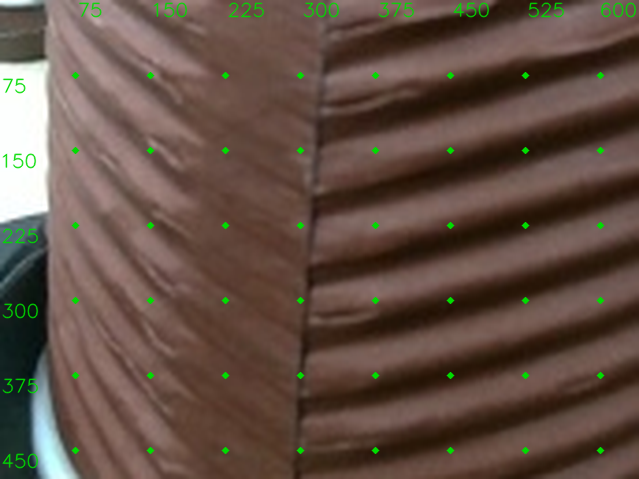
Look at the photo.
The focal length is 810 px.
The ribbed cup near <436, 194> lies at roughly 4.9 centimeters from the camera.
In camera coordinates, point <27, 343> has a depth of 8.2 centimeters.
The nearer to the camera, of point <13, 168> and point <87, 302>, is point <87, 302>.
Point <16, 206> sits 22.8 centimeters from the camera.
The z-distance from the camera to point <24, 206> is 22.7 centimeters.
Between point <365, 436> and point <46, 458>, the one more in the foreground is point <365, 436>.
